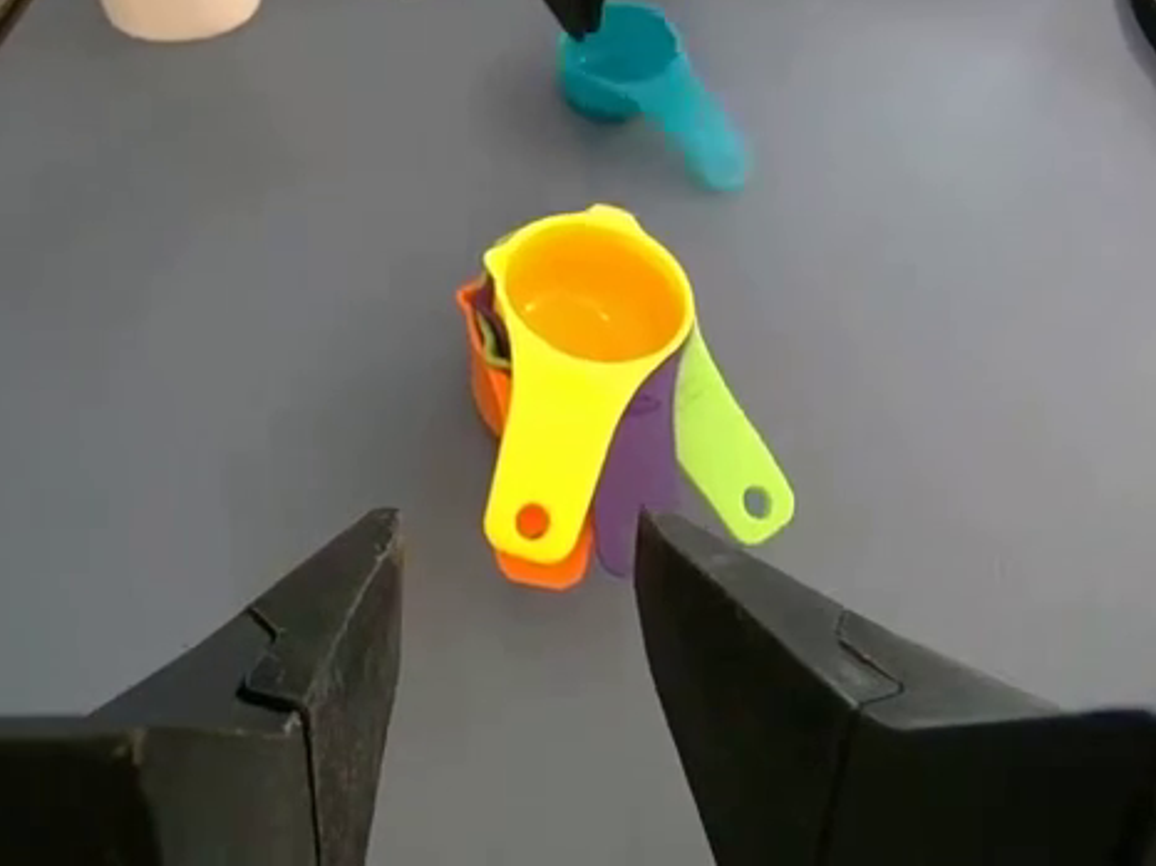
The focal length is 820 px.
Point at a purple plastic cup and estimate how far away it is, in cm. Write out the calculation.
Location: (641, 482)
Endpoints: (608, 451), (679, 473)
Size in the image = √((679 − 608)² + (473 − 451)²) = 74 px
Physical size ≈ 2.3 cm
Depth = focal length × physical size / size in the image = 820 × 2.3 / 74 = 25.5 cm
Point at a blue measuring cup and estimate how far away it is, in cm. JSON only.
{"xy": [628, 75], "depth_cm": 44.4}
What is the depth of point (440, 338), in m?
0.356
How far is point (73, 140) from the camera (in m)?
0.433
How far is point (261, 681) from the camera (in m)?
0.064
